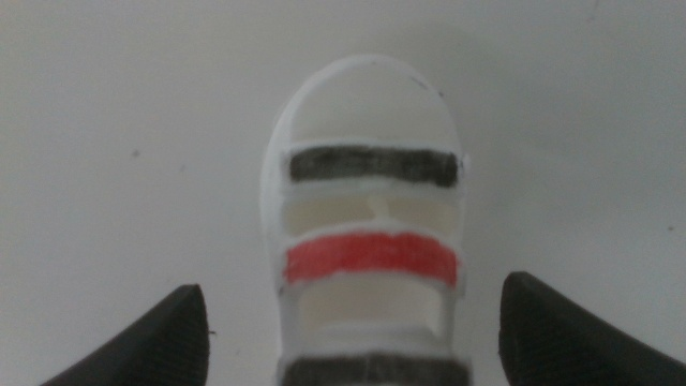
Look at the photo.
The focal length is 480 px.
If I'm looking through this camera, how far away is pixel [451, 286]?
Answer: Maybe 14.5 cm.
What is the depth value of the shoe @ [369, 257]?
Answer: The camera is 10.3 cm from the shoe @ [369, 257].
Depth comparison between pixel [279, 206] and pixel [602, 97]: which is farther?
Answer: Pixel [602, 97], it's more distant.
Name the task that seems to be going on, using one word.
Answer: Grasping
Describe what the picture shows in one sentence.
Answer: A blurry white object shaped like a sandal or slipper, with a red band between two dark bands, sits on a plain pale surface between two dark gripper fingers.
20 cm — is pixel [476, 287] closer than that to the camera?
Answer: yes
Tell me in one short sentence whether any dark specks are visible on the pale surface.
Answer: Yes, a few small dark specks are visible on it.
